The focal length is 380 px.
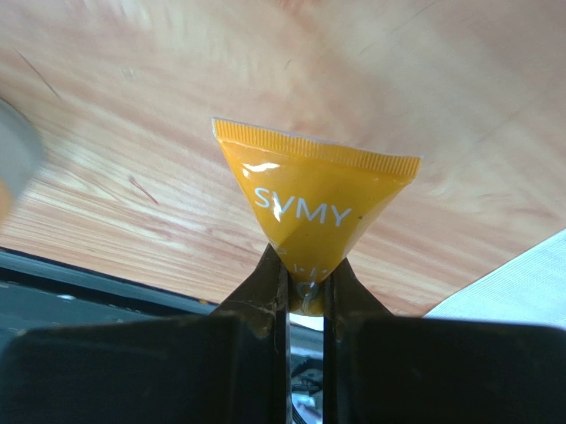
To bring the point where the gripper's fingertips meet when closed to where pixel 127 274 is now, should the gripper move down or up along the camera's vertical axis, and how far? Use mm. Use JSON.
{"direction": "down", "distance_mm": 23}

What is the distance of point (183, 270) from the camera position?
248 mm

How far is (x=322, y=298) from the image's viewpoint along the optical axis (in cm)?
10.1

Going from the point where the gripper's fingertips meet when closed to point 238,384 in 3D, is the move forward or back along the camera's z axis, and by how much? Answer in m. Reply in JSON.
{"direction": "back", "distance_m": 0.111}

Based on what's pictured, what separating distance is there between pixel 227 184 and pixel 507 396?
0.560ft

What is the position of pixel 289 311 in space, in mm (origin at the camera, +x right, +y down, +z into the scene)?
(2, 22, 84)

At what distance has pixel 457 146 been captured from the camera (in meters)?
0.172

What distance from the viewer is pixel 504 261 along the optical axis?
0.240m

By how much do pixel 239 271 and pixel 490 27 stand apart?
0.188 m

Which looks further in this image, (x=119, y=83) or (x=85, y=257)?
(x=85, y=257)

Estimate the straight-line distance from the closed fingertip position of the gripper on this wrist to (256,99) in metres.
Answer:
0.067

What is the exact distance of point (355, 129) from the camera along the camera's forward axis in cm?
16.6

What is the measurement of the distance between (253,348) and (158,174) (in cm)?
15.7

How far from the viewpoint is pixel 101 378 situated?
0.033m

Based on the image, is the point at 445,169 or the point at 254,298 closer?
the point at 254,298

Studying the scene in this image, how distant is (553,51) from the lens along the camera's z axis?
137mm

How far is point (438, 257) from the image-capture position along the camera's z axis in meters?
0.238

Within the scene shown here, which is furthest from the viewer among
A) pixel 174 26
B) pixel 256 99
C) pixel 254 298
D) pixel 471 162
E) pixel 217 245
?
pixel 217 245

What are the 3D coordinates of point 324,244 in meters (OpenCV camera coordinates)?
(0.010, 0.008, 0.092)

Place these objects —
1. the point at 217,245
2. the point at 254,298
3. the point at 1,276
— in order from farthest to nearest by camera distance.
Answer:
1. the point at 1,276
2. the point at 217,245
3. the point at 254,298

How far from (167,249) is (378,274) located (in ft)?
0.442

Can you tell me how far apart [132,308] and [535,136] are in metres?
0.275

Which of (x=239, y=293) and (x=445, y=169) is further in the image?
(x=445, y=169)

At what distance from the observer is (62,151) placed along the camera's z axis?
17.7 cm

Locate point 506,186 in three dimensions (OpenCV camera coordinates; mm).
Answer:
(118, -14, 191)

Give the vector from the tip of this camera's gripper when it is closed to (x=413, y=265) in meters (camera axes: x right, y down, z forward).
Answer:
(0.075, 0.019, 0.096)

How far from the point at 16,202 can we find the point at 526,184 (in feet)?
0.779
